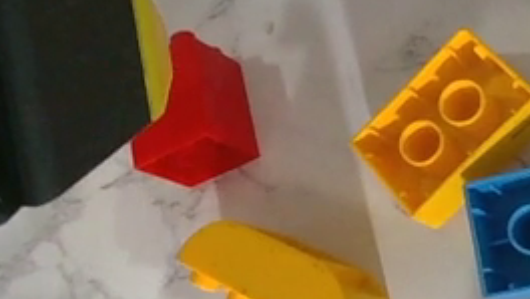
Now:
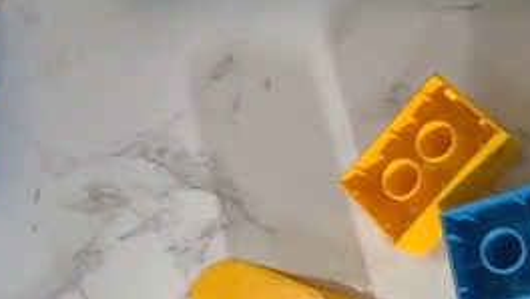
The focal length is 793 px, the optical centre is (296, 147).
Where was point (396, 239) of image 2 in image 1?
[413, 210]
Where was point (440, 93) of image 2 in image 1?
[469, 49]
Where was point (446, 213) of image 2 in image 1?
[471, 184]
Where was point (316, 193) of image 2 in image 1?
[320, 151]
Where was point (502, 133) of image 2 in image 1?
out of view
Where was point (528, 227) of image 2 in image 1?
out of view
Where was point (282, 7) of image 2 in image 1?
out of view
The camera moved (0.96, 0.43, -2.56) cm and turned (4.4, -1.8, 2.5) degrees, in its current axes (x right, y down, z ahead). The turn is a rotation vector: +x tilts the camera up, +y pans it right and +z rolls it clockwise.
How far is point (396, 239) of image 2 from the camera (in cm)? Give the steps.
Match in image 1: (413, 210)
Lens distortion: small
Without the rotation = (413, 210) rotated by (-4.4, 1.8, -2.5) degrees = (444, 266)
Shift in x = 444 - 396 = 48 px
Pixels from centre = 444 - 296 = 148 px
Depth = (focal length · move right - pixels from centre · move ahead) / shift = (793 · 0.96 - 148 · (-2.56)) / 48 = (761.28 - (-378.88)) / 48 = 1140.16 / 48 = 23.8 cm
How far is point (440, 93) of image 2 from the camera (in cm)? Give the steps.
Match in image 1: (469, 49)
Lens distortion: small
Without the rotation = (469, 49) rotated by (-4.4, 1.8, -2.5) degrees = (491, 102)
Shift in x = 491 - 440 = 51 px
Pixels from centre = 491 - 296 = 195 px
Depth = (focal length · move right - pixels from centre · move ahead) / shift = (793 · 0.96 - 195 · (-2.56)) / 51 = (761.28 - (-499.2)) / 51 = 1260.48 / 51 = 24.7 cm
